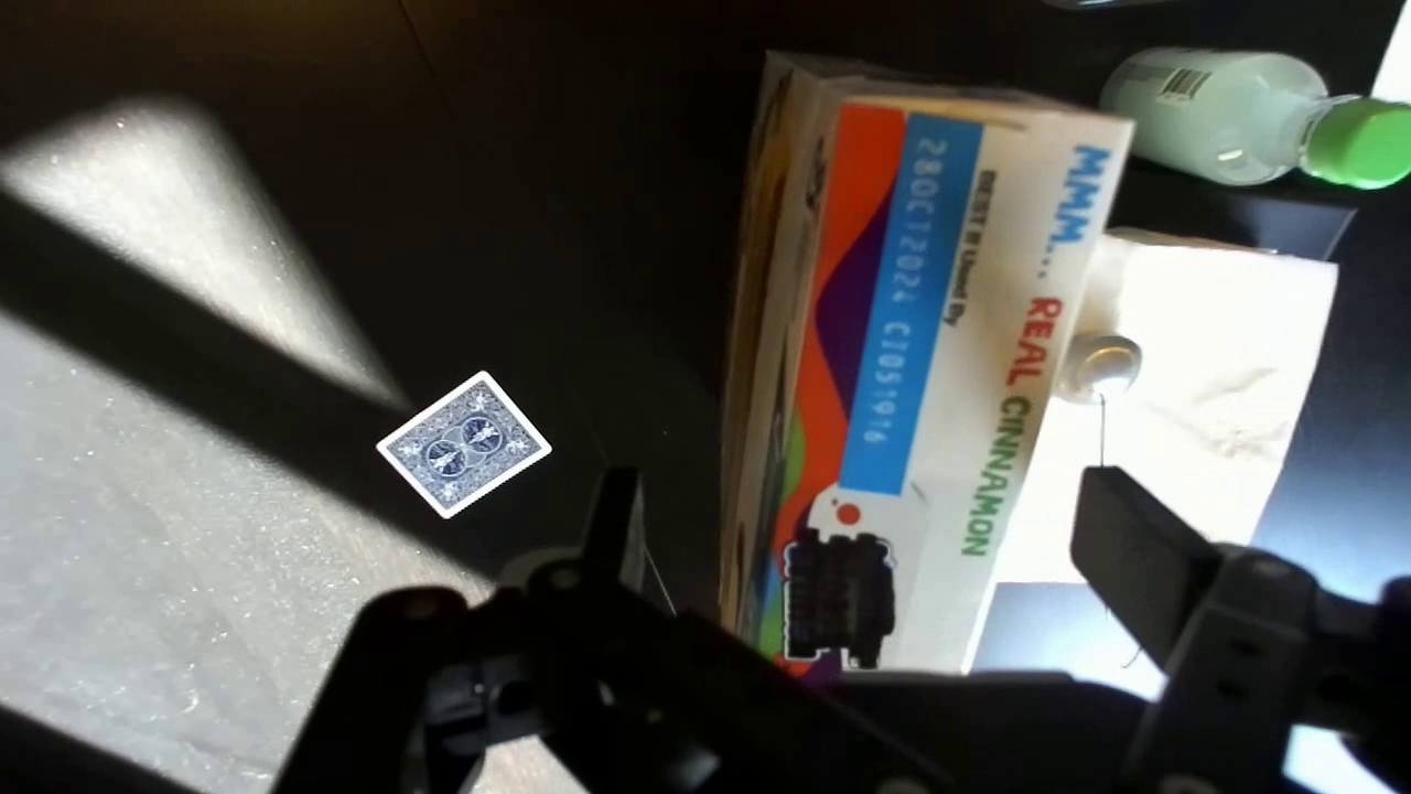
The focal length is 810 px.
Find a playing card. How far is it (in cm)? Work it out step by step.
Pixel: (465, 446)
Opposite edges: (434, 404), (493, 489)
Size in the image = sqrt((493 - 434)**2 + (489 - 404)**2) = 103 px
True size ~ 6.4 cm
Distance = focal length * true size / size in the image = 810 * 6.4 / 103 = 50.3 cm
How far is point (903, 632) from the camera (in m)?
0.172
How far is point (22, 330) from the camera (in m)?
0.467
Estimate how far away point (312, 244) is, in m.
0.440
